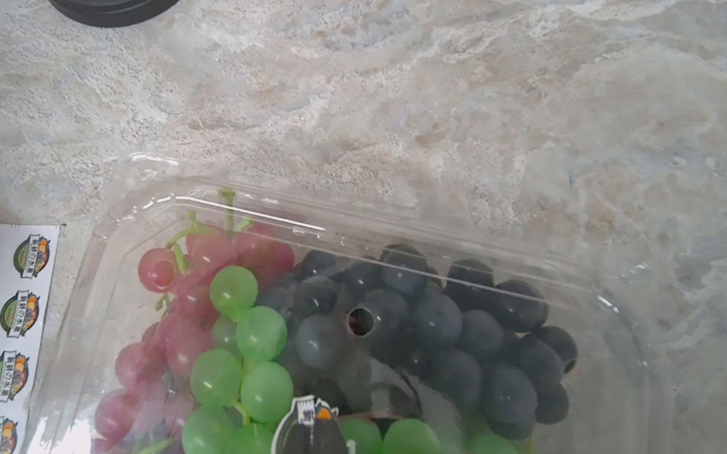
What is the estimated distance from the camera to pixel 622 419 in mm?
219

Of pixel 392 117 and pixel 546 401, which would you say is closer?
pixel 546 401

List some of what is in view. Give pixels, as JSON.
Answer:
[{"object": "round sticker", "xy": [306, 405]}]

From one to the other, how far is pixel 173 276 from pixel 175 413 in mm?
50

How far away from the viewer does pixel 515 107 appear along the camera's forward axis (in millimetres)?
249

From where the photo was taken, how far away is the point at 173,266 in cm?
16.5

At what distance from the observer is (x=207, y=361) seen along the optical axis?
14.7cm

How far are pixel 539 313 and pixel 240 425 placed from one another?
11.9cm

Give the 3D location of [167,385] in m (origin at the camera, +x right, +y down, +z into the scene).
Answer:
(-0.079, 0.059, 0.155)

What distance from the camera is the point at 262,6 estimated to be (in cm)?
24.8

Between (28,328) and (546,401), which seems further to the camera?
(28,328)

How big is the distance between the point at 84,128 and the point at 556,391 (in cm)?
27.1

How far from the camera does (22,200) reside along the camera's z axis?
209 mm

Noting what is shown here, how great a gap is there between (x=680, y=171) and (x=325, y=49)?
0.687 feet

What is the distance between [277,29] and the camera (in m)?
0.245

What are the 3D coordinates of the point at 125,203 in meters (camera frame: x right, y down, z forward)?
(-0.136, -0.013, 0.215)

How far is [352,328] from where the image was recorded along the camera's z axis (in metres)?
0.154

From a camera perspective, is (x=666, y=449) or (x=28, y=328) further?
(x=666, y=449)
